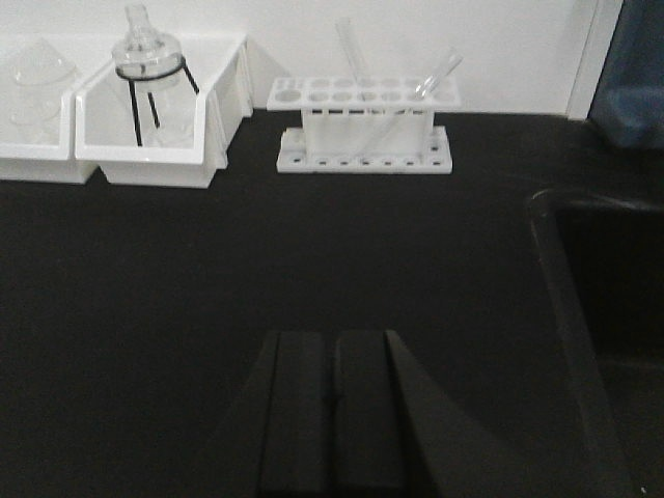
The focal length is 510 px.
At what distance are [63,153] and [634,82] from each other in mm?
703

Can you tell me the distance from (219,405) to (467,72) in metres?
0.539

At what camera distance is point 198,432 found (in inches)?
15.79

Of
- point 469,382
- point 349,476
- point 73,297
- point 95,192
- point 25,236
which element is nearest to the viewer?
point 349,476

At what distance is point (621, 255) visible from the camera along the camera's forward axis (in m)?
0.609

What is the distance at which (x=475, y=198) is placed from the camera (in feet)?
1.948

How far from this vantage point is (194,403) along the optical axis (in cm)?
41.9

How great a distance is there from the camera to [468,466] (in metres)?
0.071

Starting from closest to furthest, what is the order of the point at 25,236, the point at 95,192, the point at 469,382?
1. the point at 469,382
2. the point at 25,236
3. the point at 95,192

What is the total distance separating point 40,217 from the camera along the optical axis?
604mm

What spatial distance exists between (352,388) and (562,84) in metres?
0.718

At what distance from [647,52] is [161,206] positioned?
2.033 feet

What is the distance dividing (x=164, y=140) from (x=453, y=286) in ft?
1.279

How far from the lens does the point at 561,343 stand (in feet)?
1.458

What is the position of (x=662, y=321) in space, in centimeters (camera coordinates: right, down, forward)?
(42.6, 11.6, 66.6)

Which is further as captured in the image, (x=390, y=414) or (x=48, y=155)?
(x=48, y=155)

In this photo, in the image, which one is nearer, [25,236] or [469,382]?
[469,382]

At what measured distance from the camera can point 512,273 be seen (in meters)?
0.507

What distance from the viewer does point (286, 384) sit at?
0.310ft

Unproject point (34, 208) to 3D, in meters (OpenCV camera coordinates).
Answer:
(-0.352, -0.027, 0.618)

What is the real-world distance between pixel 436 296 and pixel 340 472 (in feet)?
1.386

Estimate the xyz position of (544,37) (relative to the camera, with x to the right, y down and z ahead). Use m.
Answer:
(0.274, -0.249, 0.667)
